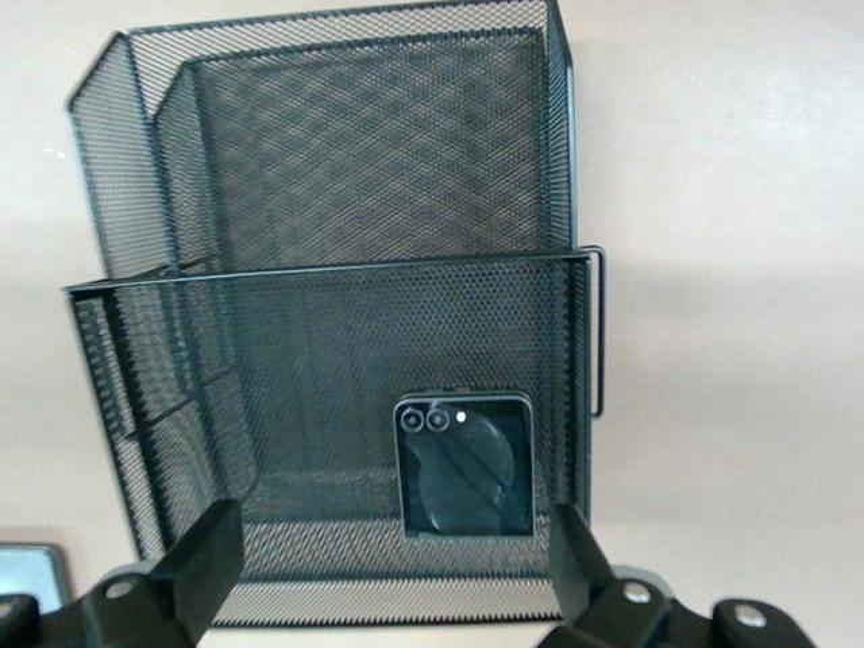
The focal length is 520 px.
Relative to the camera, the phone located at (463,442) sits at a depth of 268 mm.
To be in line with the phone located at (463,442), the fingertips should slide 26 mm right.
